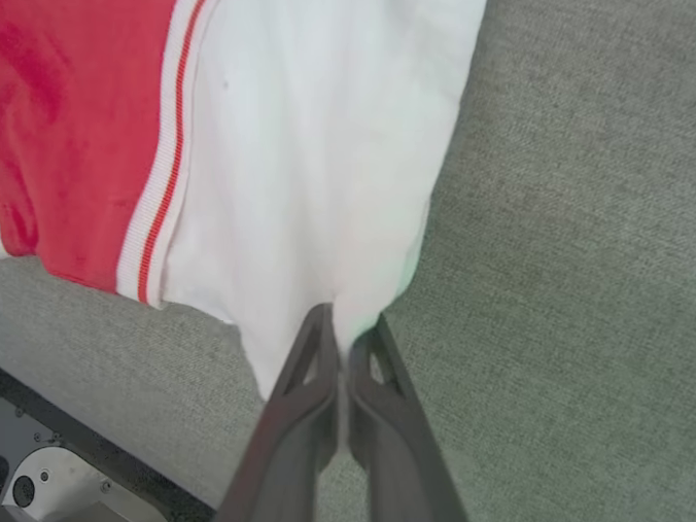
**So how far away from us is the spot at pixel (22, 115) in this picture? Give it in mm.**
165mm

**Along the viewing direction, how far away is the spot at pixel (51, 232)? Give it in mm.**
167mm

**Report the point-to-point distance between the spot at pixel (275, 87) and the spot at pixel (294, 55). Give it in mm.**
10mm

